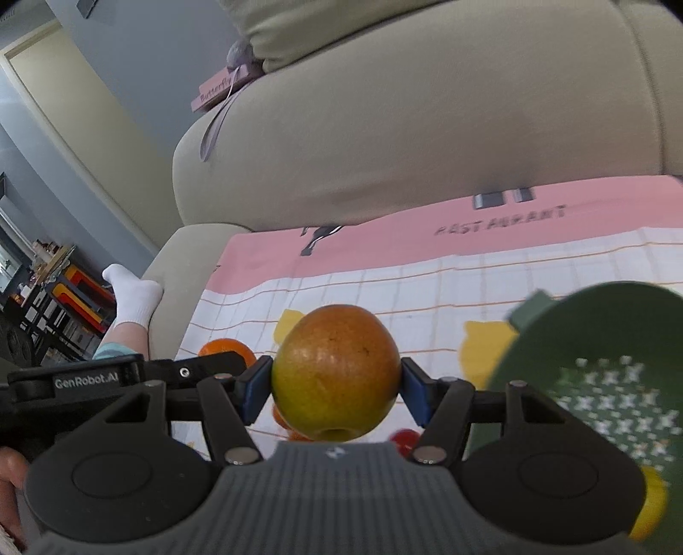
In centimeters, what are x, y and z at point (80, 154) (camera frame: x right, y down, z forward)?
(-158.1, -82.1, 137.1)

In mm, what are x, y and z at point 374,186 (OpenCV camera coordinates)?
(57, -151, 461)

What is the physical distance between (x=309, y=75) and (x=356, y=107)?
0.329 ft

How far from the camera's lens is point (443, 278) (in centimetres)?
32.4

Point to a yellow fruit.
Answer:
(651, 508)

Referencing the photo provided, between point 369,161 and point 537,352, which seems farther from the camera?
point 369,161

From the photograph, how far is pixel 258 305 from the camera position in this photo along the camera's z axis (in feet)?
1.483

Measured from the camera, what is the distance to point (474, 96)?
0.329 meters

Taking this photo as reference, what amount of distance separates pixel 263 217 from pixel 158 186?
1503 millimetres

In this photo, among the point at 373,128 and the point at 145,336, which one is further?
the point at 145,336

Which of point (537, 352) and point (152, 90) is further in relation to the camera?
point (152, 90)

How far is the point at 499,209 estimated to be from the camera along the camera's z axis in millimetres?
350

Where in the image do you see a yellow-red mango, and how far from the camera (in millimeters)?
(336,378), 110 millimeters

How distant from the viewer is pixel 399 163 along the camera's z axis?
16.70 inches

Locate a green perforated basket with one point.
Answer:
(606, 384)

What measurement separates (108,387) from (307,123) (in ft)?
1.512

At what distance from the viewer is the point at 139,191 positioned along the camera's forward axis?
1.660 meters

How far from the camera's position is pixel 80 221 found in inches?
55.75

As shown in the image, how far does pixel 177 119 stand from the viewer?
73.4 cm

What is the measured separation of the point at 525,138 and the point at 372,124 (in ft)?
0.701
